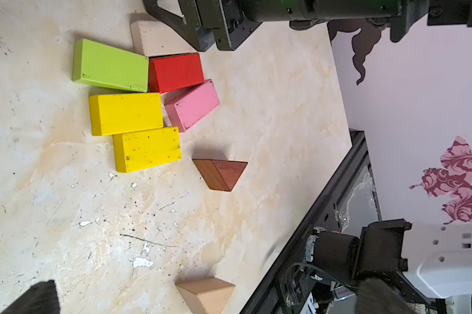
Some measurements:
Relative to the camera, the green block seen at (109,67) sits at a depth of 10 inches.
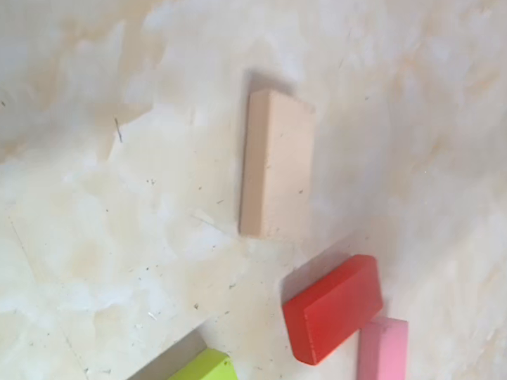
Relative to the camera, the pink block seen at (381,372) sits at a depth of 11 inches.
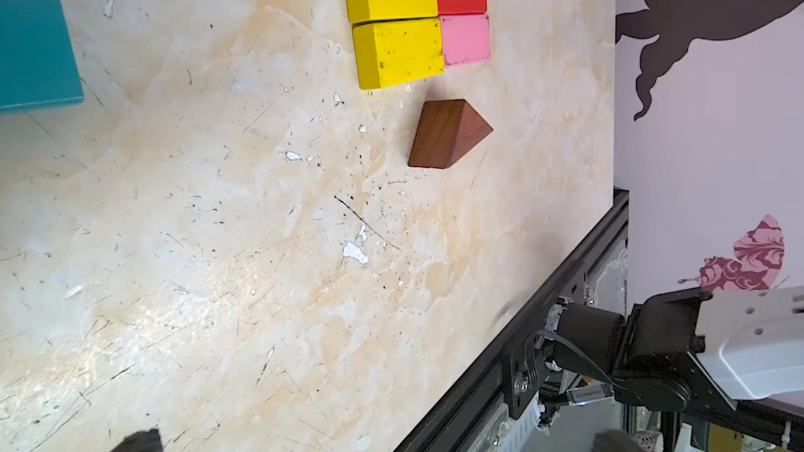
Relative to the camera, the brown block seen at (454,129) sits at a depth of 10 inches.
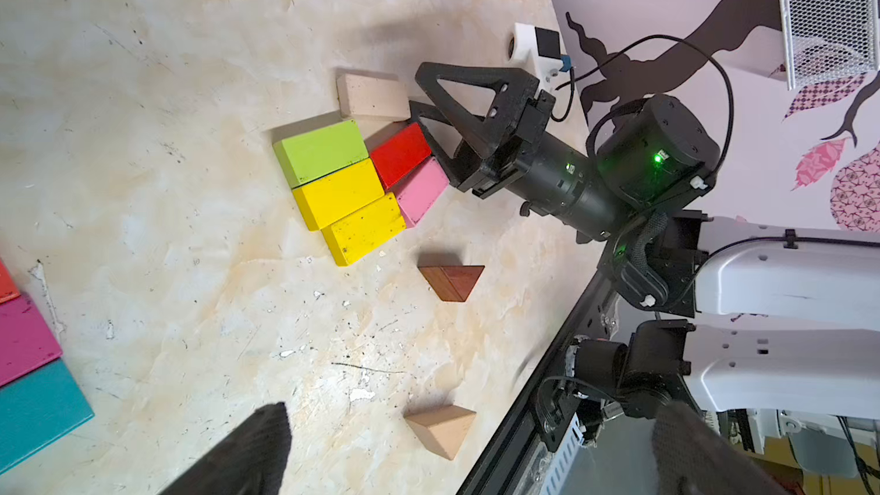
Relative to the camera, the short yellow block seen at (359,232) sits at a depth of 11 inches.
